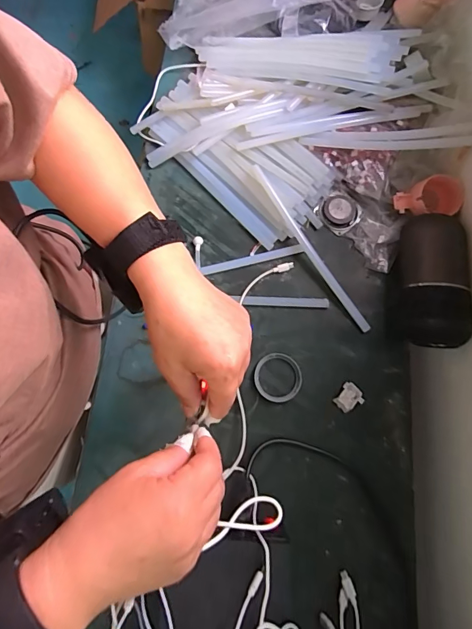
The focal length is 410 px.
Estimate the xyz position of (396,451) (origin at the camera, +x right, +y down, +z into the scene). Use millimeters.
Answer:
(196, 159, 538)

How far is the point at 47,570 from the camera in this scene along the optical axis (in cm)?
25.6

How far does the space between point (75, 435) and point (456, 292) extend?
0.503 m

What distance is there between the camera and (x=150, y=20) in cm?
95.2

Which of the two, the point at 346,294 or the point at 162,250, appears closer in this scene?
the point at 162,250

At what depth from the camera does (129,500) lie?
273 mm

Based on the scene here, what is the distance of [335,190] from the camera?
57.7 centimetres

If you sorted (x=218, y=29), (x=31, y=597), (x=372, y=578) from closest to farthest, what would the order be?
(x=31, y=597), (x=372, y=578), (x=218, y=29)

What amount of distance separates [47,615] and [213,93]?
23.19 inches

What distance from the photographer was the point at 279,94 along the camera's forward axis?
556mm

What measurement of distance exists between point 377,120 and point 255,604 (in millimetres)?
584

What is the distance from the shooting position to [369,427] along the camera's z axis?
543 mm

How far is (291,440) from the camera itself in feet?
1.766

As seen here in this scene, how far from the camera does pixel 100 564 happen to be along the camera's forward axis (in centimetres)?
25.7

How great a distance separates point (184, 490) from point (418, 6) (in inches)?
28.41

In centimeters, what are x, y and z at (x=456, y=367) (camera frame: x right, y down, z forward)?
(26.8, 5.7, 51.9)

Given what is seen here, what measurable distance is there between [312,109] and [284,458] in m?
0.472

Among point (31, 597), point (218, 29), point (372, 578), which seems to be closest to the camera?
point (31, 597)

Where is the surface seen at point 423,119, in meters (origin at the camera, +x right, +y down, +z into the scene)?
(0.278, -0.292, 0.567)

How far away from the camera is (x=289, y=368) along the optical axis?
1.808 ft

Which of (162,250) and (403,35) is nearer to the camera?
(162,250)

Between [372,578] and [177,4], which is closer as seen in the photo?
[372,578]

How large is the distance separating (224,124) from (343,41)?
21.1cm
